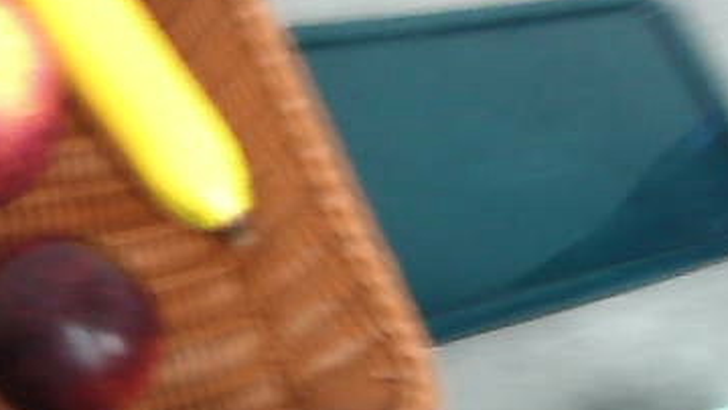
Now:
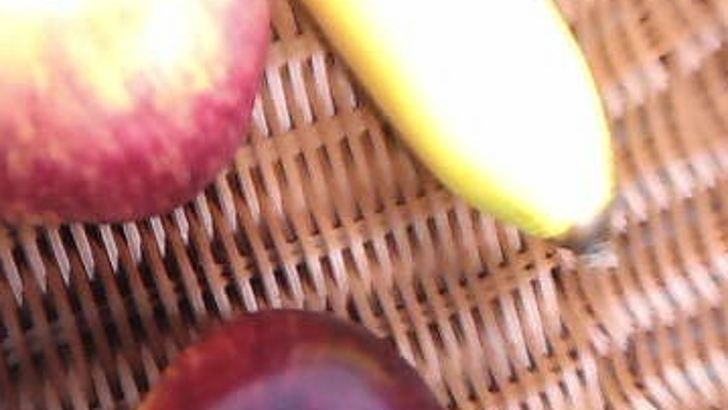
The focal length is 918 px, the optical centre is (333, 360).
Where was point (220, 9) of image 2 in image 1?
[30, 81]
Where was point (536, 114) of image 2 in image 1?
[206, 160]
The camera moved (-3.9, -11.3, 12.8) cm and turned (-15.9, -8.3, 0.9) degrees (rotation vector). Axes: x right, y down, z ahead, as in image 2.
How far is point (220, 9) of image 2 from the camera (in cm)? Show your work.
Match in image 1: (30, 81)
Lens distortion: small
Without the rotation = (30, 81) rotated by (15.9, 8.3, -0.9) degrees = (136, -209)
Disparity in y = -209 − 9 = -218 px
Pixels from centre = -209 − 360 = -569 px
Depth = (focal length × move down − pixels from centre × move ahead) / disparity = (918 × (-11.3) − (-569) × 12.8) / (-218) = (-10373.4 − (-7283.2)) / (-218) = -3090.2 / (-218) = 14.2 cm
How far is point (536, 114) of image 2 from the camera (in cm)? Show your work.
Match in image 1: (206, 160)
Lens distortion: small
Without the rotation = (206, 160) rotated by (15.9, 8.3, -0.9) degrees = (329, -127)
Disparity in y = -127 − 114 = -241 px
Pixels from centre = -127 − 360 = -487 px
Depth = (focal length × move down − pixels from centre × move ahead) / disparity = (918 × (-11.3) − (-487) × 12.8) / (-241) = (-10373.4 − (-6233.6)) / (-241) = -4139.8 / (-241) = 17.2 cm
